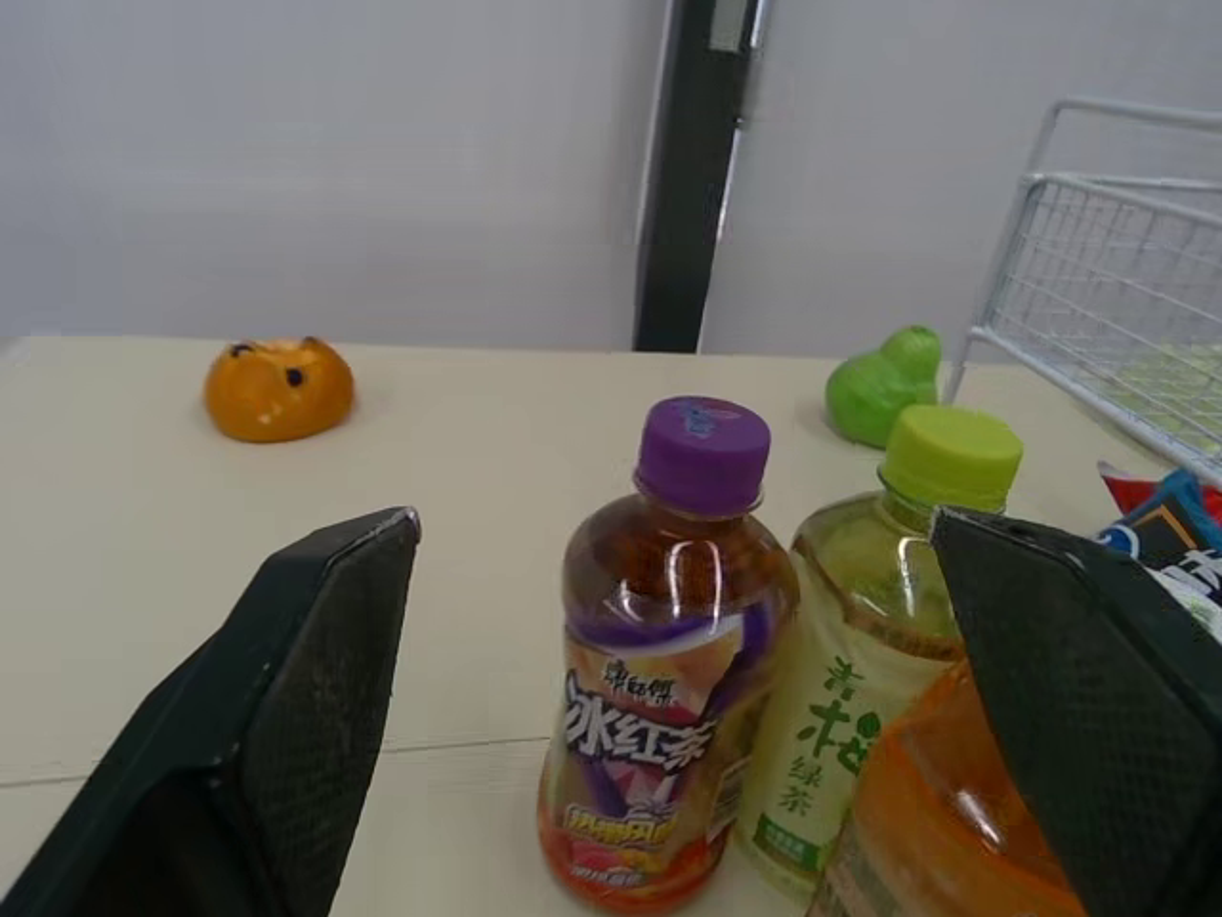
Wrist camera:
(1) Using a camera frame where z increases straight out from the lens, is the z value of the green pear-shaped toy larger than that of the purple cap at column 701, row 459?
Solution: Yes
(2) Of the purple cap at column 701, row 459 and the green pear-shaped toy, is the green pear-shaped toy the one that isn't nearer the camera?
Solution: Yes
